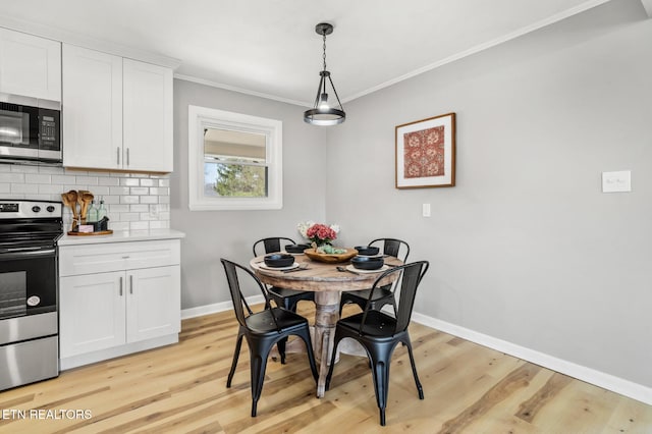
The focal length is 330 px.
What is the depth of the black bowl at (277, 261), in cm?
217.0
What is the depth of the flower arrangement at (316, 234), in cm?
243.9
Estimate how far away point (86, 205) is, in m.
2.828
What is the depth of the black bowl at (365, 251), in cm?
261.1
